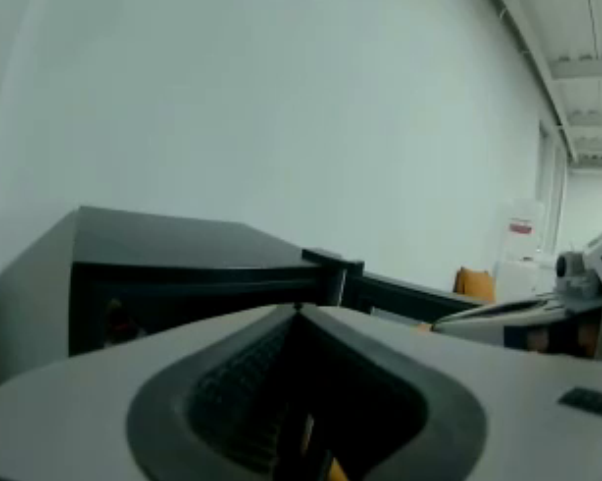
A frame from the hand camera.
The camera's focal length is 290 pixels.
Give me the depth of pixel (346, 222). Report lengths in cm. 99.4 cm
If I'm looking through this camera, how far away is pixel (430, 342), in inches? 3.3 in
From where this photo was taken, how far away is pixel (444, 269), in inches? 62.3 in
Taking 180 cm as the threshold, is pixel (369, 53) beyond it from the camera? nope
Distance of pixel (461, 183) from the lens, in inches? 59.9 in
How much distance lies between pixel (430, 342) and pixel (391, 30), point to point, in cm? 121.0 cm
